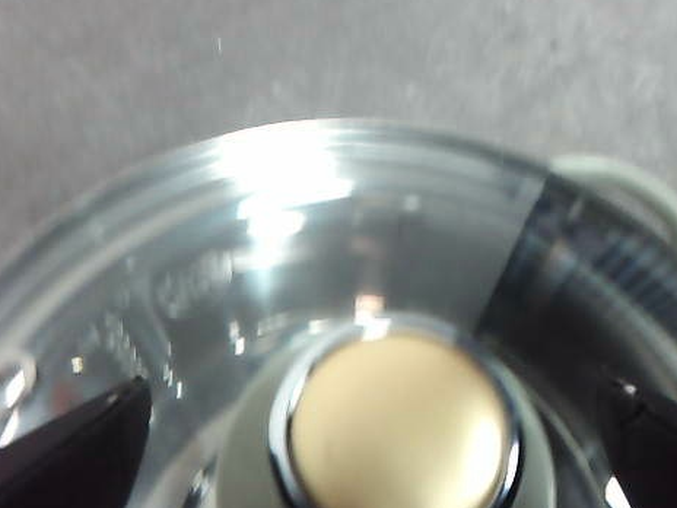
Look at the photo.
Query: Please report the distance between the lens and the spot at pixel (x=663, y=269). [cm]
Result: 20.9 centimetres
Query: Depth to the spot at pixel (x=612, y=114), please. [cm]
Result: 42.5 centimetres
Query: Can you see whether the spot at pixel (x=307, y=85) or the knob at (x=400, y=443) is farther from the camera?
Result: The spot at pixel (x=307, y=85)
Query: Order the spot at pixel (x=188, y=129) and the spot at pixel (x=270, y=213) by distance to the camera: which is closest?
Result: The spot at pixel (x=270, y=213)
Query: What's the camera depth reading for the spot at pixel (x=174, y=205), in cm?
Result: 20.7 centimetres
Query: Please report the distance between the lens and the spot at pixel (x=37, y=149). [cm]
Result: 39.7 centimetres
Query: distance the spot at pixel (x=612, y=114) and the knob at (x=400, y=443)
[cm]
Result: 37.1 centimetres
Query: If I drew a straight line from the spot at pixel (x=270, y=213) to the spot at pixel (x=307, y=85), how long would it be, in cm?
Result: 23.0 centimetres
